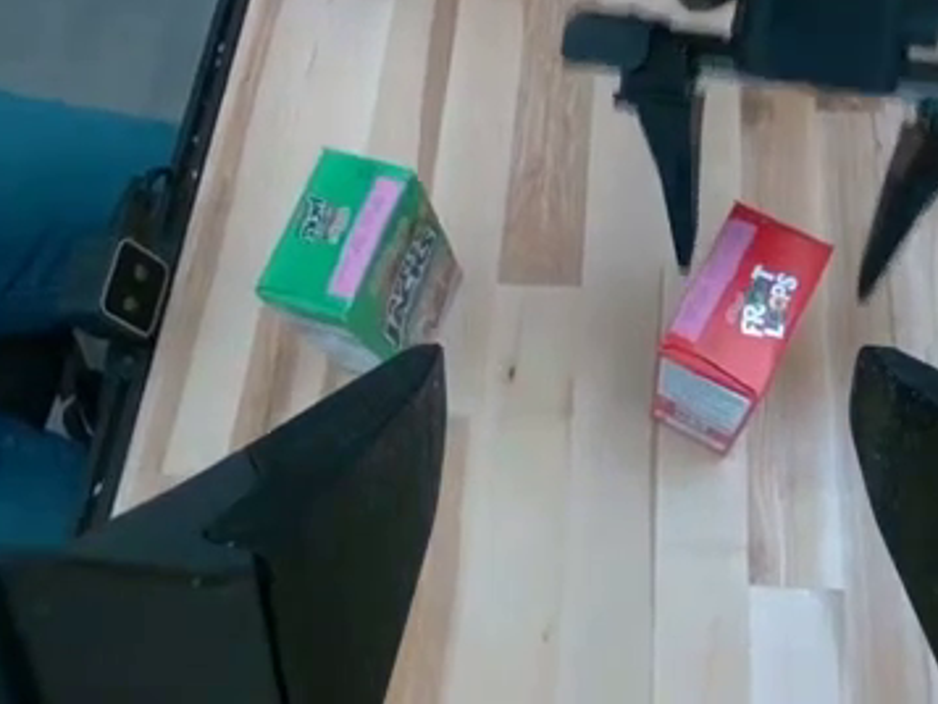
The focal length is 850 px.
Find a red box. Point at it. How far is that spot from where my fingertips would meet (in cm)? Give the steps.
Where the fingertips would meet: pixel (655, 384), depth ≈ 10.9 cm
Red box: pixel (755, 282), depth ≈ 33.1 cm
Ahead = object depth - fingertip depth = 33.1 - 10.9 = 22.2 cm
Right of the fingertips ≈ 6.1 cm
Down from the fingertips ≈ -0.2 cm
Straight-line distance = √(ahead² + right² + down²) = √(22.2² + 6.1² + (-0.2)²) = 23.0 cm
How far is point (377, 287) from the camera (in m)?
0.363
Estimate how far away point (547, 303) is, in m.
0.464
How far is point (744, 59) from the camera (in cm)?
26.5
